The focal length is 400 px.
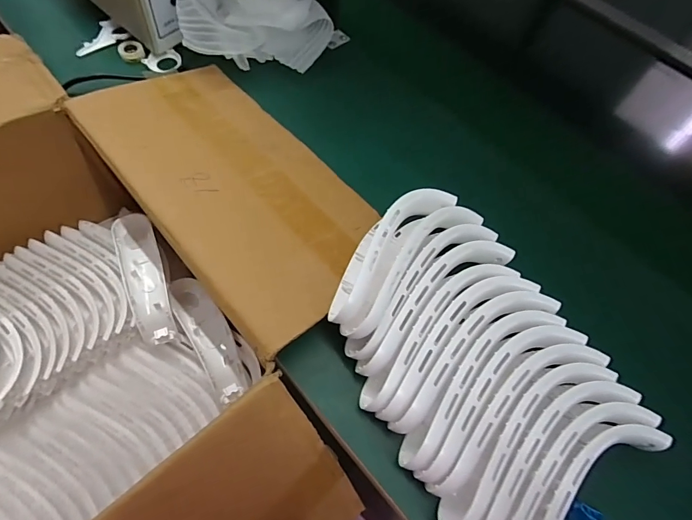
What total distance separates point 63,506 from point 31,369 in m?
0.167

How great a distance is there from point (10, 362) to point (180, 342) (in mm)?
195

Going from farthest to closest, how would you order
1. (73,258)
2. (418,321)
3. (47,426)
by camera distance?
(73,258) → (47,426) → (418,321)

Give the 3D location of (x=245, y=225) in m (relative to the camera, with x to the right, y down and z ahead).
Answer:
(-0.103, -0.035, 0.404)

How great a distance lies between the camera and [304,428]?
0.359 m

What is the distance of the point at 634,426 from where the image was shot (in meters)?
0.335

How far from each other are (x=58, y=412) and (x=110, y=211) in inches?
11.51

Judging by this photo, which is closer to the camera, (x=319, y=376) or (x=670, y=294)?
(x=319, y=376)

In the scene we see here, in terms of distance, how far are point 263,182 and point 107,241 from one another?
0.290 meters

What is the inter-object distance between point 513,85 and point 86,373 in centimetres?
148.3

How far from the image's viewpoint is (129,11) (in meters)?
0.517

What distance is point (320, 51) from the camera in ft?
1.732

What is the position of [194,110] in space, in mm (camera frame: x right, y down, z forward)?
(-185, -182, 483)

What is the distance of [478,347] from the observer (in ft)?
1.155

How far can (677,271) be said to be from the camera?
626 mm

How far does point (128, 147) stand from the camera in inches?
17.00

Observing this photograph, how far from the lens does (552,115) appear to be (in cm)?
119.9

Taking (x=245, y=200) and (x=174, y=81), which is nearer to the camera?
(x=245, y=200)

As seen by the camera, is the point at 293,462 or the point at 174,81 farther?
the point at 174,81

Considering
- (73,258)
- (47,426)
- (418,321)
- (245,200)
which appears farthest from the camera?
(73,258)

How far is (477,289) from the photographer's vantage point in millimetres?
380

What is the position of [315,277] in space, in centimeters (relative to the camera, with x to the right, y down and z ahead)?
(-3.0, 1.7, 38.8)

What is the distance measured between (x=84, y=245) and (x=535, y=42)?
1.369 m
